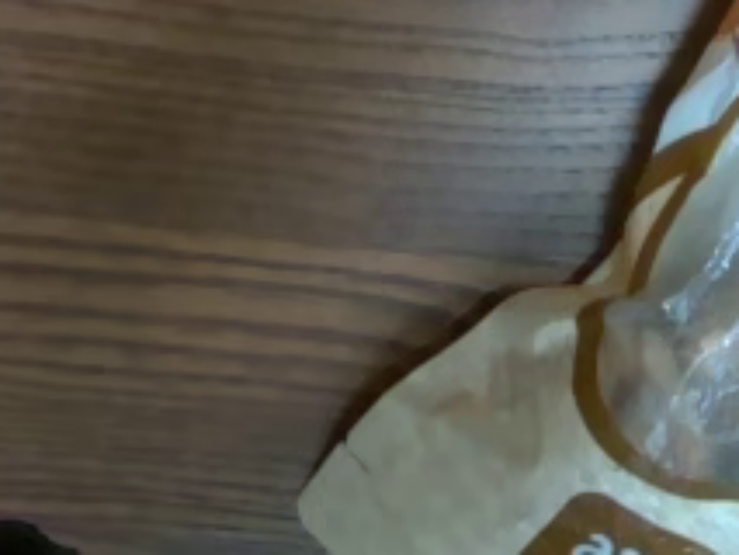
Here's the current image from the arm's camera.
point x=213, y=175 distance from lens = 27 cm
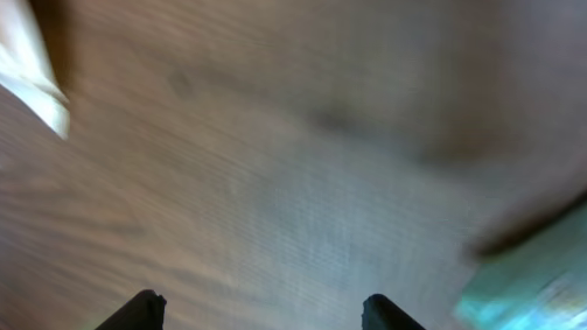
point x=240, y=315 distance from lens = 18 cm
